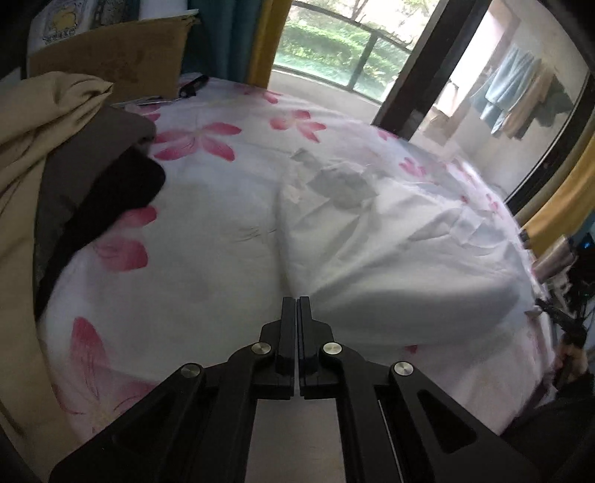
1. How far away does the large white garment located at (391, 238) sit from the point where this was shot (inches)? Reply in plain English.
In this image, the depth of the large white garment located at (391, 238) is roughly 6.8 in.
2. What is the range offset of the spot at (420, 177) behind the spot at (399, 223) (inches)? Reply in plain English.
The spot at (420, 177) is farther from the camera than the spot at (399, 223) by 7.1 in.
3. Quick one: depth of the spot at (289, 295) (inches)? Reply in plain English.
The distance between the lens and the spot at (289, 295) is 6.1 in.
4. what is distance of the spot at (112, 250) to the camera
I need it in inches. Reply in plain English.
The distance from the camera to the spot at (112, 250) is 4.8 in.
5. What distance separates the spot at (147, 224) from the camera (inches)? Reply in plain English.
Looking through the camera, the spot at (147, 224) is about 5.7 in away.
6. Does the spot at (153, 272) sit beyond the 2.3 in mark from the camera?
yes
7. How much is the distance from the spot at (147, 224) to the large white garment located at (391, 238) (inches)? Reply in plain English.
distance from the spot at (147, 224) to the large white garment located at (391, 238) is roughly 7.4 in
